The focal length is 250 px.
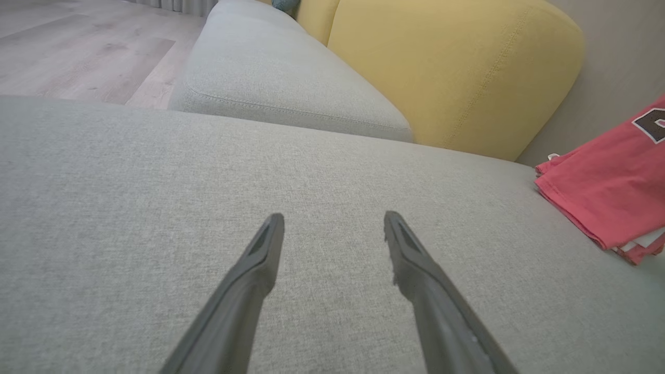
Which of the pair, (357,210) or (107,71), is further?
(107,71)

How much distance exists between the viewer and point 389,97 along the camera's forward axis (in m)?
0.83

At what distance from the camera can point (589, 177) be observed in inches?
13.99

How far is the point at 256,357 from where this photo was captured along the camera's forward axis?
0.12 meters

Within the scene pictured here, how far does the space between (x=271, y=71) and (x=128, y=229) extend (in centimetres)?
51.5

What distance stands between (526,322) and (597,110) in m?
0.71

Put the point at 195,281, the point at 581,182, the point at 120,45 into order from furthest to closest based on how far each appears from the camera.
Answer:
the point at 120,45, the point at 581,182, the point at 195,281

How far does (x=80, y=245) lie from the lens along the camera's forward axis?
137 millimetres

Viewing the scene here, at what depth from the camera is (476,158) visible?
0.46 metres

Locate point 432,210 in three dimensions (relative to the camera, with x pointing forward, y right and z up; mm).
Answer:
(258, 102, -12)

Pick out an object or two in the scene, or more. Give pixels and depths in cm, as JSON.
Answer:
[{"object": "yellow back cushion", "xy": [451, 68], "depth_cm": 60.5}, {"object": "garment", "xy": [608, 187], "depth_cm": 33.8}]

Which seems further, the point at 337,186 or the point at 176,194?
the point at 337,186

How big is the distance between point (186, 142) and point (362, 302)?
0.720ft

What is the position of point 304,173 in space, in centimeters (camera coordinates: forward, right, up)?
(25.0, -2.7, 2.4)

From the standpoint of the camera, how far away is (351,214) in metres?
0.22

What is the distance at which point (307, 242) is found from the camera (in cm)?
18.3

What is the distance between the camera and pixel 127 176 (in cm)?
18.6

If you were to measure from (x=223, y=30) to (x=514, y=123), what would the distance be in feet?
2.97
